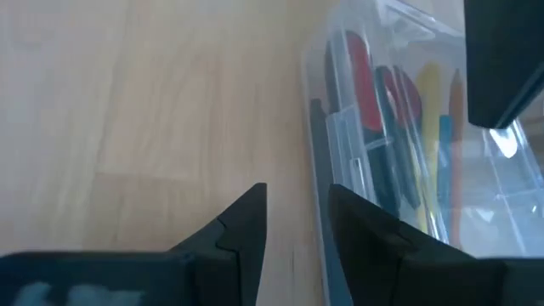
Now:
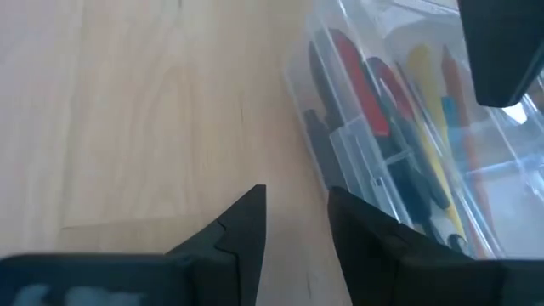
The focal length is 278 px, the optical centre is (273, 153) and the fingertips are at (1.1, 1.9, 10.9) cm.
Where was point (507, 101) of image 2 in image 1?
[496, 122]
